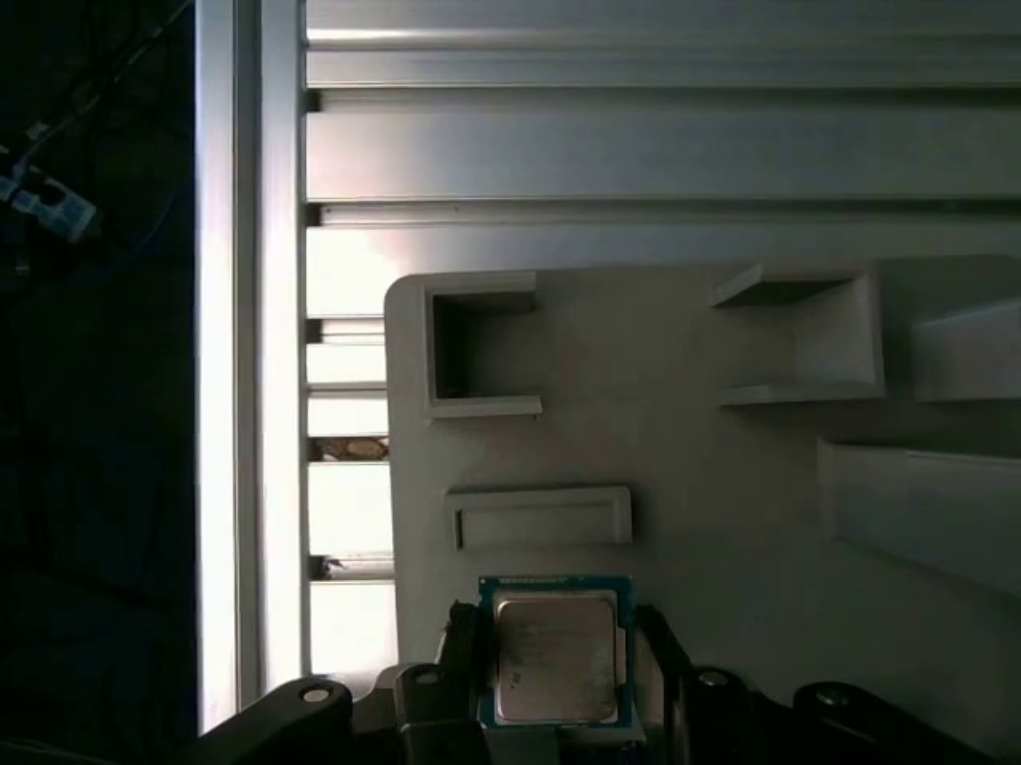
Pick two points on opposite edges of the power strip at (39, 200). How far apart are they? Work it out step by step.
Real span ≈ 7.0 cm
Edge pixels: (30, 216), (53, 179)
Apparent span = √((53 − 30)² + (216 − 179)²) = 44 px
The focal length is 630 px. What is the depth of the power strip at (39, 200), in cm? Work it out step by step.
Depth = focal length × real span / apparent span = 630 × 7.0 / 44 = 100.2 cm
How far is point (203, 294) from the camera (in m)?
0.21
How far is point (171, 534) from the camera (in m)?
1.03
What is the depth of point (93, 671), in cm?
102.6
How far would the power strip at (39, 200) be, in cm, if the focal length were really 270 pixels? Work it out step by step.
Depth = focal length × real span / apparent span = 270 × 7.0 / 44 = 43.0 cm
